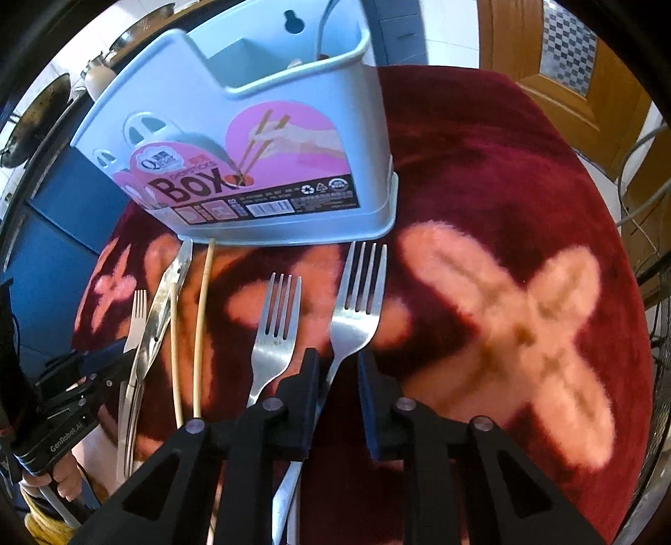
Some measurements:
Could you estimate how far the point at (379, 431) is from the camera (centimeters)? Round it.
It's about 7 cm away.
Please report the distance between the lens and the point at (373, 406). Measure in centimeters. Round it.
The camera is 8 cm from the point at (373, 406).
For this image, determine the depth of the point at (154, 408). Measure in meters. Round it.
The point at (154, 408) sits about 0.13 m away.
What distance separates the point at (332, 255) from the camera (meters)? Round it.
It's about 0.15 m away.
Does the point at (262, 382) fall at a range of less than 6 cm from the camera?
No
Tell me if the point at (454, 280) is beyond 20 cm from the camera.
No
